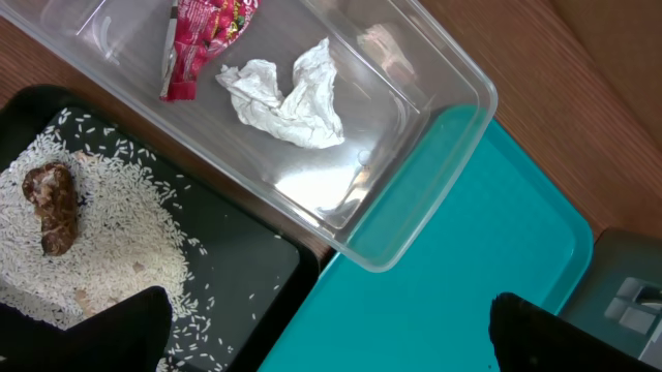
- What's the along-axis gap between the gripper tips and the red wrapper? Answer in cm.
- About 23.8 cm.
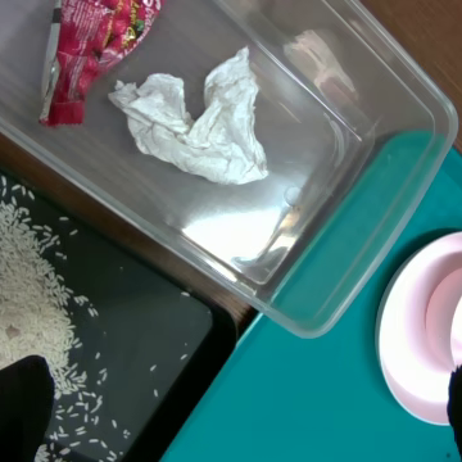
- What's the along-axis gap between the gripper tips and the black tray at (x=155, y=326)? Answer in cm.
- About 19.1 cm.
